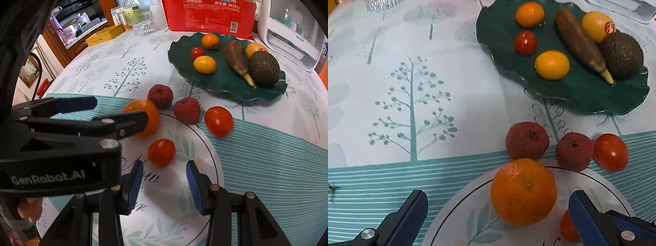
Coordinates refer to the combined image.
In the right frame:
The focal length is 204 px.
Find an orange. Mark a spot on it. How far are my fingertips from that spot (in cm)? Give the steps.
Where the fingertips would meet: at (495, 192), depth ≈ 13.1 cm
Orange: at (523, 192), depth ≈ 12.1 cm
Ahead = object depth − fingertip depth = 12.1 − 13.1 = -1.0 cm
Right of the fingertips ≈ 1.7 cm
Down from the fingertips ≈ -0.2 cm
Total distance = √(ahead² + right² + down²) = √((-1.0)² + 1.7² + (-0.2)²) = 2.0 cm
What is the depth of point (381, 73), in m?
0.20
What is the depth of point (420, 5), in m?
0.28
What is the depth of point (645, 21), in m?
0.37
